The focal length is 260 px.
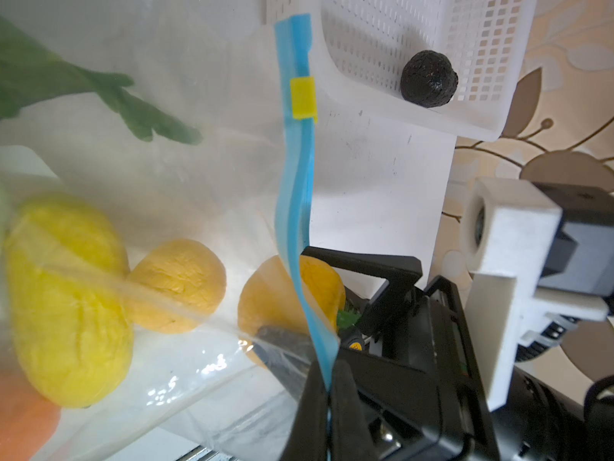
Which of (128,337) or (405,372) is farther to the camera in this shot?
(128,337)

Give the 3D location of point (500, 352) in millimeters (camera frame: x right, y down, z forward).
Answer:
(78, 46, 97)

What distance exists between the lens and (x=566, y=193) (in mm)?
84

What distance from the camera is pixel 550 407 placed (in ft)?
0.398

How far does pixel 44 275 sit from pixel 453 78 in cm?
39.2

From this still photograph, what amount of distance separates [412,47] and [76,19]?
336 mm

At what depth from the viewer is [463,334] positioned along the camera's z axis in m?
0.129

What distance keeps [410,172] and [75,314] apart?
0.405 m

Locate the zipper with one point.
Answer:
[294,191]

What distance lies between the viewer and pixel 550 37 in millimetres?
399

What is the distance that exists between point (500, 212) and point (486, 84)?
1.152 ft

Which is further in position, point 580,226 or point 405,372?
point 405,372

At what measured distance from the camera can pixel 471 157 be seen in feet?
1.691

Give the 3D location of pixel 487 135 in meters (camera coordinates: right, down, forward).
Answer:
(0.215, -0.105, 0.284)

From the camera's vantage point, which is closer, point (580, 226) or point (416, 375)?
point (580, 226)

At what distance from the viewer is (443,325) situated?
0.420 feet

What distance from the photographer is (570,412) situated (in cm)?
12.3

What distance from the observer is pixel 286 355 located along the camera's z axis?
114 millimetres
